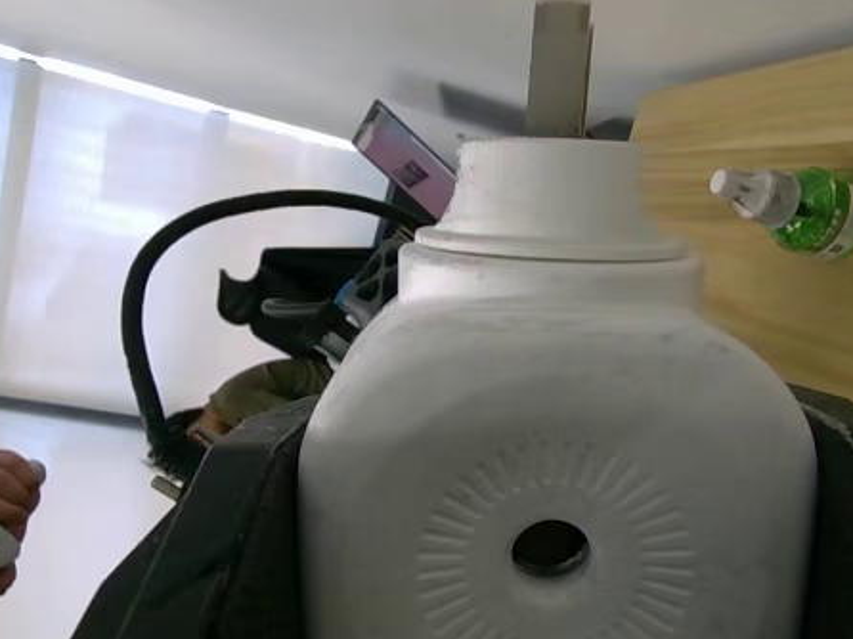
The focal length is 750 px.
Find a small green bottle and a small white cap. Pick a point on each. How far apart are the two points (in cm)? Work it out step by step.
Small green bottle: pixel (811, 211), depth ≈ 38.6 cm
Small white cap: pixel (765, 196), depth ≈ 37.4 cm
Difference across the image ≈ 2.9 cm
Depth difference = 38.6 − 37.4 = 1.2 cm
Straight-line distance = √(difference across the image² + depth difference²) = √(2.9² + 1.2²) = 3.1 cm
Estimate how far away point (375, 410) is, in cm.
7.5
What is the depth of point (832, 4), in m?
0.46
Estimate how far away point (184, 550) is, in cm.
6.5
